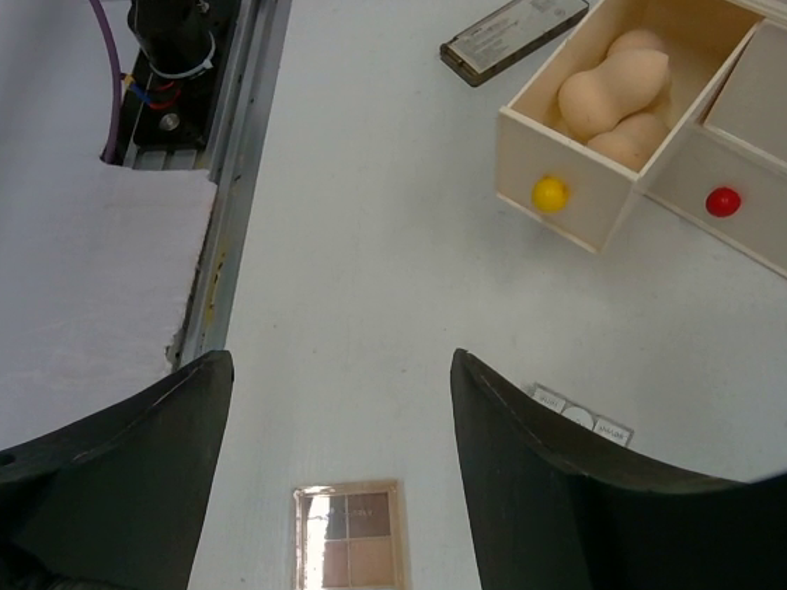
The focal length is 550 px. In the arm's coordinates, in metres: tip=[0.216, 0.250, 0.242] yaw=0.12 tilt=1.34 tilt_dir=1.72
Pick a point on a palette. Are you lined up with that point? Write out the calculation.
Palette: at (350, 531)
Going straight down, the gripper lands at: (396, 481)
Error right in the image ≈ -0.030 m
Error up in the image ≈ -0.030 m
Image right, in the arm's axes = (cos(yaw), sin(yaw)) = (cos(0.12), sin(0.12)) = (0.993, 0.120)
Image up, in the arm's axes = (-sin(yaw), cos(yaw)) = (-0.120, 0.993)
Move = error right × image right + error up × image up = -0.030 × (0.993, 0.120) + (-0.030) × (-0.120, 0.993) = (-0.026, -0.033) m
Goal = tip + move = (0.216, 0.250) + (-0.026, -0.033) = (0.190, 0.217) m
Length of the move = √((-0.026)² + (-0.033)²) = 0.042 m
Lined up (within 0.02 m)? 0.042 ≥ 0.02, so no
